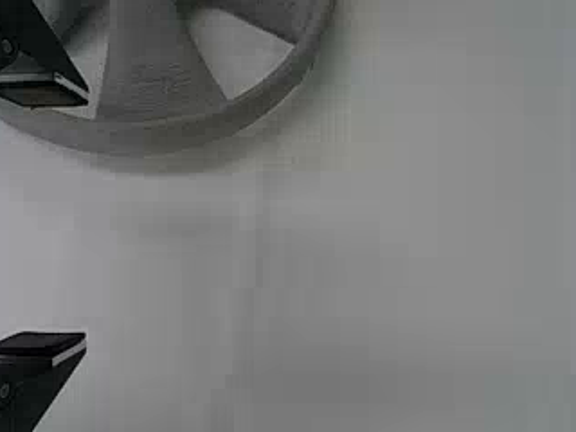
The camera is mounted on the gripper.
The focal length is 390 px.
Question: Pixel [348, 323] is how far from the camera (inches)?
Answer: ~11 inches

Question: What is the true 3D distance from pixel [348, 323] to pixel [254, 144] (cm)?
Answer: ~15 centimetres

